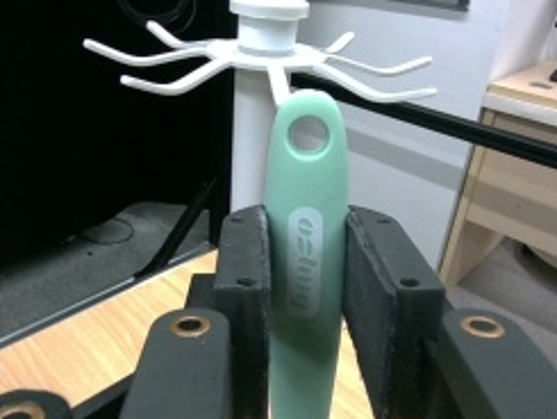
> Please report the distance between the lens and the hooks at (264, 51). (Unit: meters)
0.164
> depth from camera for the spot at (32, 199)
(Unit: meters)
1.592
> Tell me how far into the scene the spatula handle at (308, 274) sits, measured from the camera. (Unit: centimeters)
10.6
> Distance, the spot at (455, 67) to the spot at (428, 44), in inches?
4.0
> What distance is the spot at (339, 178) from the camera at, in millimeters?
98
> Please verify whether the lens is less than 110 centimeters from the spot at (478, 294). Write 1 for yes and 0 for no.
0
